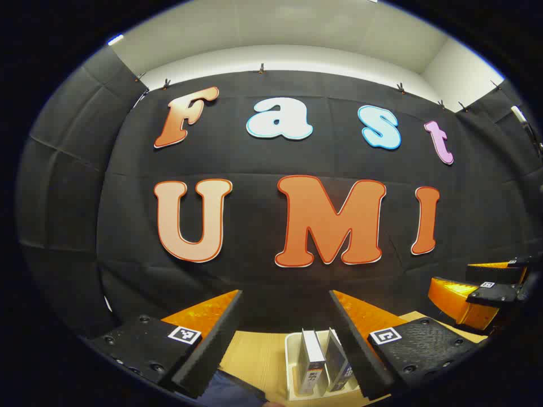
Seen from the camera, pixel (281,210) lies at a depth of 0.55m.
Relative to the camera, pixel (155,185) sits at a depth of 0.59m.
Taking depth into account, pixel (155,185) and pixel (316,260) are 0.65m apart.
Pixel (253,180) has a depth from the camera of 0.57m.
